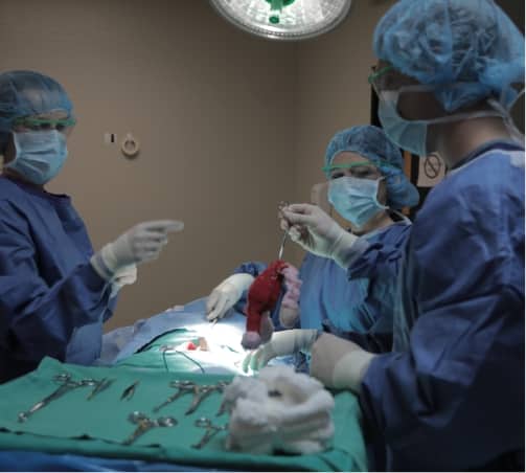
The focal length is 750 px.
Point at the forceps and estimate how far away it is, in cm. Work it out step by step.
Location: (56, 392)
Edges: (18, 418), (93, 379)
Size in pixels = sqrt((93 - 18)**2 + (418 - 379)**2) = 85 px
True size ~ 14.5 cm
Distance = focal length * true size / size in pixels = 750 * 14.5 / 85 = 127.9 cm
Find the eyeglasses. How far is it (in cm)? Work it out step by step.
Location: (44, 124)
Edges: (13, 122), (75, 124)
Size in pixels = sqrt((75 - 13)**2 + (124 - 122)**2) = 62 px
True size ~ 13.8 cm
Distance = focal length * true size / size in pixels = 750 * 13.8 / 62 = 166.9 cm
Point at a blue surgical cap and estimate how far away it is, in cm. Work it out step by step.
Location: (380, 158)
Edges: (343, 130), (417, 200)
Size in pixels = sqrt((417 - 343)**2 + (200 - 130)**2) = 102 px
True size ~ 24.2 cm
Distance = focal length * true size / size in pixels = 750 * 24.2 / 102 = 177.9 cm
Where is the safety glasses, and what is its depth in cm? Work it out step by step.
Location: (356, 170)
Edges: (322, 170), (391, 166)
Size in pixels = sqrt((391 - 322)**2 + (170 - 166)**2) = 69 px
True size ~ 16.3 cm
Distance = focal length * true size / size in pixels = 750 * 16.3 / 69 = 177.2 cm
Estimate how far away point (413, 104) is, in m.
1.280
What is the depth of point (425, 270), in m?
1.168
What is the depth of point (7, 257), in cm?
146.7
